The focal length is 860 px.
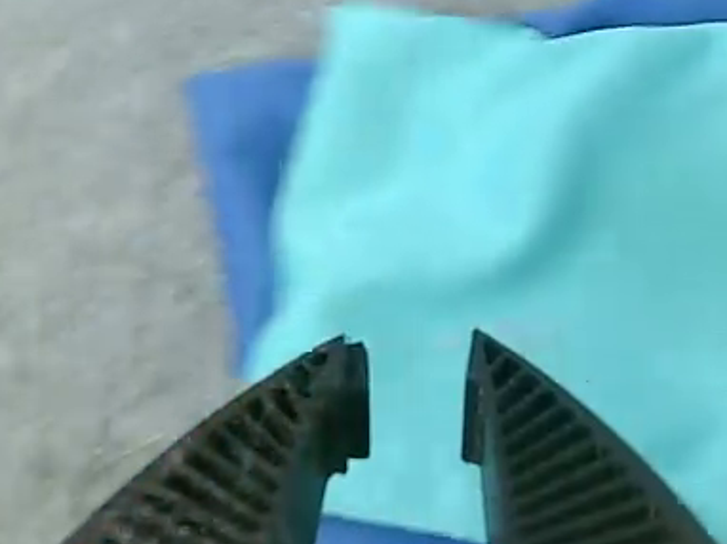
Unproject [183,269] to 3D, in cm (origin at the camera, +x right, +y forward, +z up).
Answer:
(-5.8, 28.7, 0.1)

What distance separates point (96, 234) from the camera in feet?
0.970

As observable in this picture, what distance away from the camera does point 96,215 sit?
297 mm

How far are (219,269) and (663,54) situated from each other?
15.1 cm

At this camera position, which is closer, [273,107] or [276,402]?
[276,402]

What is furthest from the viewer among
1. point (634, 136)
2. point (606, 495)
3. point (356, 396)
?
point (634, 136)

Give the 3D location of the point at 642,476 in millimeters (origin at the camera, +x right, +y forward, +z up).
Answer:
(33, 101, -24)

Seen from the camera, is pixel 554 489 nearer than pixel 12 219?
Yes

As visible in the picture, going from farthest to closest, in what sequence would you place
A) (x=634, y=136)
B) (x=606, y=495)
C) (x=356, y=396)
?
1. (x=634, y=136)
2. (x=356, y=396)
3. (x=606, y=495)

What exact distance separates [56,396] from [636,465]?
0.231 meters

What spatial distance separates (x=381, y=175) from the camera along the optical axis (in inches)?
9.09

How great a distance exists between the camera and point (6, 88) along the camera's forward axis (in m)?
0.311

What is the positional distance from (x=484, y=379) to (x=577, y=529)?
0.033 metres

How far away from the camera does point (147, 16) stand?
30.3cm

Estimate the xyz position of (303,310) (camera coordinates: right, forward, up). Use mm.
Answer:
(-15, 226, -10)

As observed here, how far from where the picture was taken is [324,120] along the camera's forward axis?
237mm

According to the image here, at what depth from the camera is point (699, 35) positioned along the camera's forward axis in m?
0.209

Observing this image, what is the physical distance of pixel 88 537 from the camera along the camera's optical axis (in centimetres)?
9.4

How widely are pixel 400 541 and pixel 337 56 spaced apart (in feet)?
0.430

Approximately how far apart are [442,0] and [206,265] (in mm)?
115

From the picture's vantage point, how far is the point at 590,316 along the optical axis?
0.208 meters

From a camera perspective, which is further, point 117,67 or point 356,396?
point 117,67

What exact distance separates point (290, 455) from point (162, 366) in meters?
0.185
